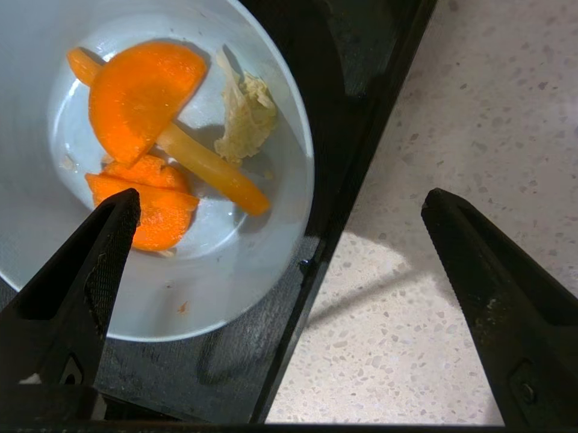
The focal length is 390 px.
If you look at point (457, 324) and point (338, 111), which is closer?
point (338, 111)

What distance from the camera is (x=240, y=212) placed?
164 mm

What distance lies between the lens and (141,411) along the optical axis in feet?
0.68

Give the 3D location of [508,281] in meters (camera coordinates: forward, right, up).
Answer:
(0.091, 0.049, -0.014)

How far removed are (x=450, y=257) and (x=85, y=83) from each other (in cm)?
14.5

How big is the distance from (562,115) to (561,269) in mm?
67

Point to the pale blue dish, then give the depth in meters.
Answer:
[17, 180], 0.141 meters

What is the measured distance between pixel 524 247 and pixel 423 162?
6.0 cm

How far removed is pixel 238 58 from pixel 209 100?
2.0 cm

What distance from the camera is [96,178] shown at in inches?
6.02

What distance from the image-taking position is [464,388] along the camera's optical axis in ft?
0.67

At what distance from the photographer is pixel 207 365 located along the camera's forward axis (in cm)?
20.1

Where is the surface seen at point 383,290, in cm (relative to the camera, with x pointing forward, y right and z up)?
(18.7, 4.4, -3.5)

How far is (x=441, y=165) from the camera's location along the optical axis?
167mm

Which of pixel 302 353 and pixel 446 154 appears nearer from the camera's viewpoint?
pixel 446 154

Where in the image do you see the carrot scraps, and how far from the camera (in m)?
[142,114], 0.143 m

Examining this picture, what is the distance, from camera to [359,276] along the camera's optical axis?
18.5 centimetres

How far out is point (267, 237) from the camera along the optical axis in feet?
0.48

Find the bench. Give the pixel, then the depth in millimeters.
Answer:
(469, 120), 161 millimeters
